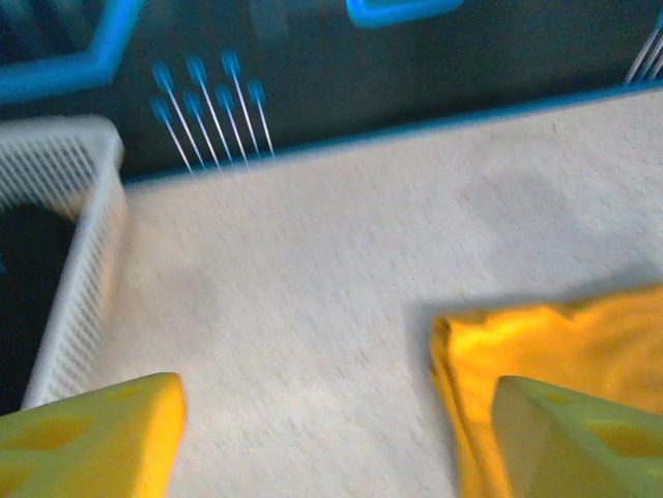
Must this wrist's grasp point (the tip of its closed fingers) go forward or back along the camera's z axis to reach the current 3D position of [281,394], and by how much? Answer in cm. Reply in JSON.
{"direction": "forward", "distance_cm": 26.9}

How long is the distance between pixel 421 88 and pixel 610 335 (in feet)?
1.117

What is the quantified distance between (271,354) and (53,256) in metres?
0.223

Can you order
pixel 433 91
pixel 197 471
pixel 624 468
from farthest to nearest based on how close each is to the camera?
pixel 433 91 → pixel 197 471 → pixel 624 468

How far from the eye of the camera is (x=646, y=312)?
1.175 feet

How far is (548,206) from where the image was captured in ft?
1.469

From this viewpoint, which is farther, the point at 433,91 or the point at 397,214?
the point at 433,91

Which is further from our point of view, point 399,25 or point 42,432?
point 399,25

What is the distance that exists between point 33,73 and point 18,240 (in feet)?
0.544

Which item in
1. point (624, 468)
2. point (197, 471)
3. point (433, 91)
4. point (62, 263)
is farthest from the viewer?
point (433, 91)

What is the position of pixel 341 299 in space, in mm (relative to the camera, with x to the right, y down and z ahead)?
(10, 51, 407)

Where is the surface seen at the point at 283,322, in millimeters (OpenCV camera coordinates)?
(-48, 73, 399)

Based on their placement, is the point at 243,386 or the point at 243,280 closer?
the point at 243,386

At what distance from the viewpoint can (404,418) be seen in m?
0.343

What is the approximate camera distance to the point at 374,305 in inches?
15.79

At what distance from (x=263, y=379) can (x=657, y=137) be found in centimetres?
54.3

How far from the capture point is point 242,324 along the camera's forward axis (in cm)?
40.1

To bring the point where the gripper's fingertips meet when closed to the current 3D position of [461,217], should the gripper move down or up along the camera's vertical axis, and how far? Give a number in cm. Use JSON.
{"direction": "up", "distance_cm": 6.9}

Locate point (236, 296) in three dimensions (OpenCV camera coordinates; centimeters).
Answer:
(-9.8, 4.9, 41.8)

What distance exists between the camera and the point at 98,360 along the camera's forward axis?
1.282 feet

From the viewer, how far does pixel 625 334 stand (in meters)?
0.353

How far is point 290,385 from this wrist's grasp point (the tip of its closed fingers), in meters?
0.289

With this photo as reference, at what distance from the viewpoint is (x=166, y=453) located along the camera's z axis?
3.38 inches

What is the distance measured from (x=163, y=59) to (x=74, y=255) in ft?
0.718

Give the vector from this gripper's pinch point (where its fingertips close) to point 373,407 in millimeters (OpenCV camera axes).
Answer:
(35, 104, 257)

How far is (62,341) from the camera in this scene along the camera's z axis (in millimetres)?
294

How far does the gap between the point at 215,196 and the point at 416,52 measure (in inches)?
11.41
